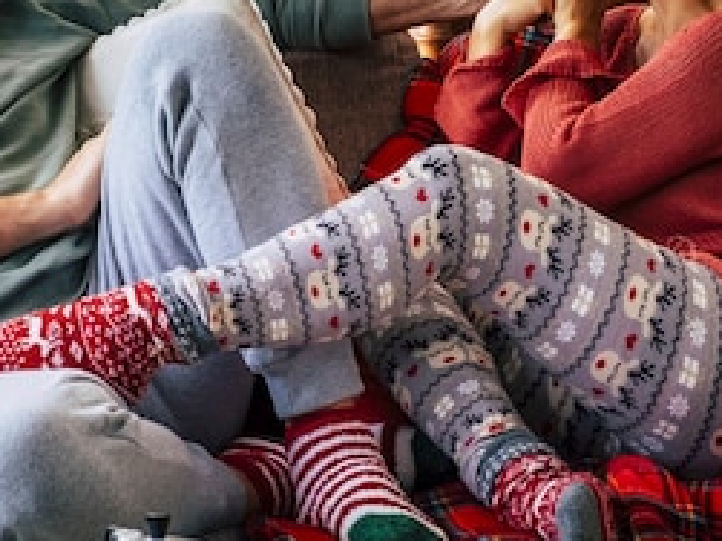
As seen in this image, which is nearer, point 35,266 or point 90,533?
point 90,533

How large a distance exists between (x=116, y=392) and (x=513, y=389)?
0.51m

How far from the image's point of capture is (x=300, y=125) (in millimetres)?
2410

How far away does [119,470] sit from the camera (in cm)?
211

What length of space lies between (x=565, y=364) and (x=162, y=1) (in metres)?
0.88

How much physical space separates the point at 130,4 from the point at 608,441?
90cm

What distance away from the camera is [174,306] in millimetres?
2221

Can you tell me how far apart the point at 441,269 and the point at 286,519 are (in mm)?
296

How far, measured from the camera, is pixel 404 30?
2.99 meters

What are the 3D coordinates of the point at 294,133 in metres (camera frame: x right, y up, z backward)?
(-0.07, 0.14, -2.39)

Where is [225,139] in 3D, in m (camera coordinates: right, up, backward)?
(-0.14, 0.13, -2.36)

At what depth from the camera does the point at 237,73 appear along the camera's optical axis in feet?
7.79

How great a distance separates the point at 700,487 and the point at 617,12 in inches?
31.0

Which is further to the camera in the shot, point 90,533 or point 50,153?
point 50,153

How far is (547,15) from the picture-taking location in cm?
292

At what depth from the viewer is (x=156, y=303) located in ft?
7.30

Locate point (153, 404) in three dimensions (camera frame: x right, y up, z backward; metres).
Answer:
(-0.21, -0.14, -2.39)

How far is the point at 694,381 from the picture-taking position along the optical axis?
2359 millimetres

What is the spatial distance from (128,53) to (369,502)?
2.55 ft

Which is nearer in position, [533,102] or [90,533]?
[90,533]

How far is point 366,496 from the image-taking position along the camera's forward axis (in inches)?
87.2
